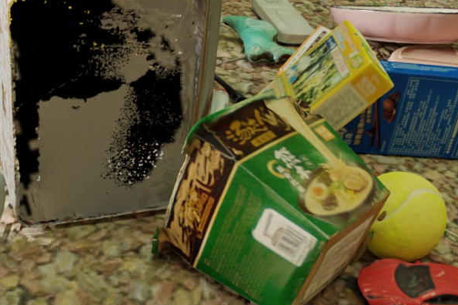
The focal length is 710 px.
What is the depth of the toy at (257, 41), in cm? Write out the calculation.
Edges: (222, 19), (293, 52)
Physical span ≈ 9.1 cm
Apparent span = √((293 − 222)² + (52 − 19)²) = 78 px
Depth = focal length × physical span / apparent span = 710 × 9.1 / 78 = 82.8 cm
